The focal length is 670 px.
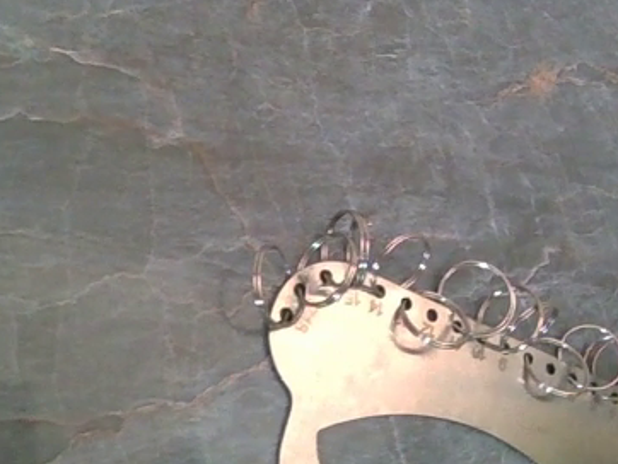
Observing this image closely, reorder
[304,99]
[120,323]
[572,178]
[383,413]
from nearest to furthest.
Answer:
[120,323]
[383,413]
[304,99]
[572,178]

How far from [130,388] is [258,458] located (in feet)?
0.127

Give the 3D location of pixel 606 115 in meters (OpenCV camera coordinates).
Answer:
(0.126, -0.050, 0.282)

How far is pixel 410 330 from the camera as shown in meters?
0.209

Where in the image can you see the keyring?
(354, 371)

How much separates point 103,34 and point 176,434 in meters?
0.113

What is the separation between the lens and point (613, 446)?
9.20 inches

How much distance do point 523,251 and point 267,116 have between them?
104 mm

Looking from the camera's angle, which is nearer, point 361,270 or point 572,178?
point 361,270

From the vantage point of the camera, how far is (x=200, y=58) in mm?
204

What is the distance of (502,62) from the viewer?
263 mm

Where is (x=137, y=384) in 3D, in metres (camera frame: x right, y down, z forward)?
(-0.043, 0.039, 0.170)

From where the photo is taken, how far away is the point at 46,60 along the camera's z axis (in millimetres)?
183

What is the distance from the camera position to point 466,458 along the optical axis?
20.6cm

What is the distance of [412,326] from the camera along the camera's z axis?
0.209 metres

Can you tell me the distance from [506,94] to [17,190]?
0.179m

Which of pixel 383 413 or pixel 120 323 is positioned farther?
pixel 383 413

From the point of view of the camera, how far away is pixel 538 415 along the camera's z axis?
223 mm
